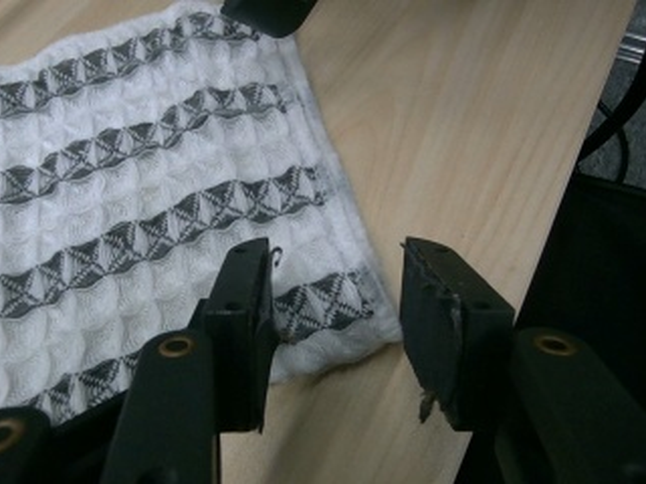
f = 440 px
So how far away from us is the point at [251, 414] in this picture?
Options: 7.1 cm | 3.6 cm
7.1 cm
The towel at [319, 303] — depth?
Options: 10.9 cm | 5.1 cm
10.9 cm
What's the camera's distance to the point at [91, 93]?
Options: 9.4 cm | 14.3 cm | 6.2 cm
14.3 cm
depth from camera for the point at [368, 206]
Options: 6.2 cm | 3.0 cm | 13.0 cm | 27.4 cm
13.0 cm
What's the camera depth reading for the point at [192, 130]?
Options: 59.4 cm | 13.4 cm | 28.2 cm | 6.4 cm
13.4 cm
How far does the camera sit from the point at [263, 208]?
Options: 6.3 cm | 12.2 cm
12.2 cm
